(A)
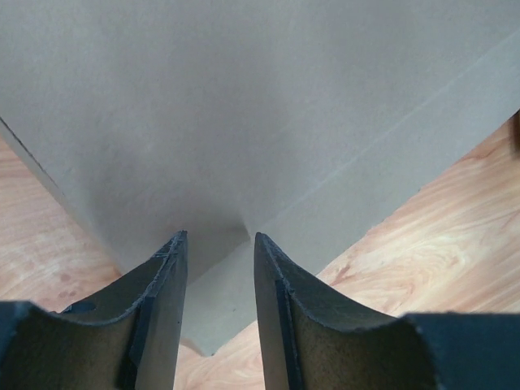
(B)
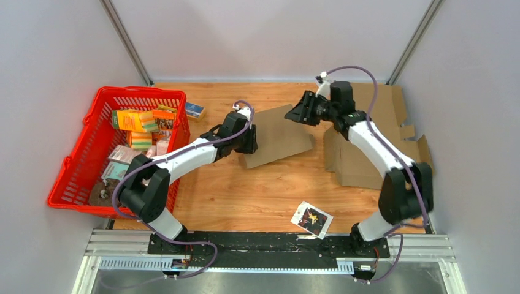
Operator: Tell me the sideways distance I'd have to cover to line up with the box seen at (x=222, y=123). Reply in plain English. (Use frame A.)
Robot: The lateral offset of the box seen at (x=222, y=123) from the gripper fingertips is 0.001 m right.
